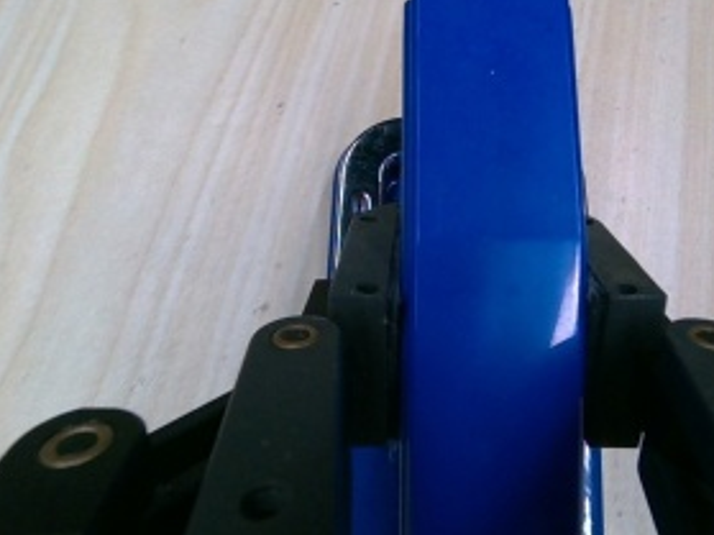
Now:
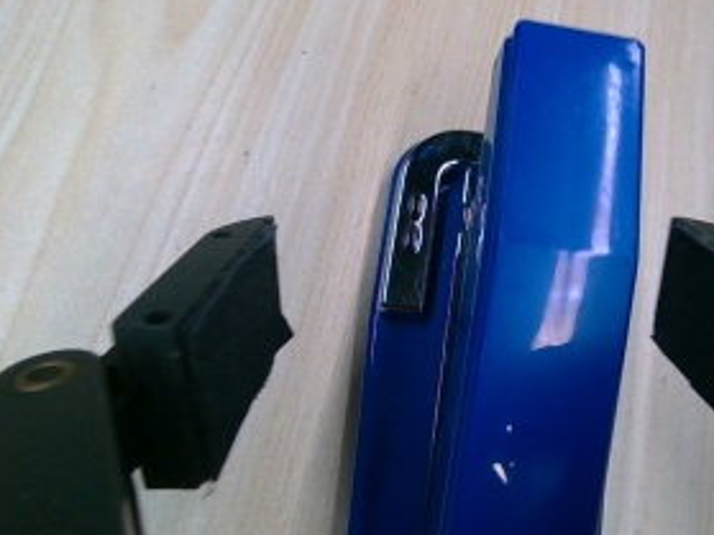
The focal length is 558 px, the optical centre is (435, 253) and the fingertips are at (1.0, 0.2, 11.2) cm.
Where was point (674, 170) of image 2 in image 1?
out of view
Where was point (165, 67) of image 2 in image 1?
[194, 20]
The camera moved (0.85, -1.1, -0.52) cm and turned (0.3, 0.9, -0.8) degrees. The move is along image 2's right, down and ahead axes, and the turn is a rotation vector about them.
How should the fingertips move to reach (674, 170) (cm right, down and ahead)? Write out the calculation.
In image 1: out of view, so can't triangulate
Depth by eye ≈ 15.5 cm
Right of the camera = (x - centre x) · depth / focal length = (674 - 435) · 15.5 / 558 = 6.6 cm
Down from the camera = (y - centre y) · depth / focal length = (170 - 253) · 15.5 / 558 = -2.3 cm
Offset = (right, down, depth) - fingertips = (6.6, -2.3, 15.5) - (1.0, 0.2, 11.2) = (5.6, -2.5, 4.3) cm
Between the fingers? no
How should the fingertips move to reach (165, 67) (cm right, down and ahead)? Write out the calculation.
In image 1: (194, 20)
Lens distortion: small
With the camera's turn undone = (194, 20) rotated by (-0.3, -0.9, 0.8) degrees = (187, 18)
Disparity in y = 18 - 67 = -49 px
Pixels from centre = 18 - 253 = -235 px
Depth = (focal length · move down - pixels from centre · move ahead) / disparity = (558 · (-1.1) - (-235) · (-0.52)) / (-49) = (-613.8 - 122.2) / (-49) = -736 / (-49) = 15.0 cm
Right of the camera = (x - centre x) · depth / focal length = (165 - 435) · 15.0 / 558 = -7.3 cm
Down from the camera = (y - centre y) · depth / focal length = (67 - 253) · 15.0 / 558 = -5.0 cm
Offset = (right, down, depth) - fingertips = (-7.3, -5.0, 15.0) - (1.0, 0.2, 11.2) = (-8.3, -5.2, 3.8) cm
Between the fingers? no
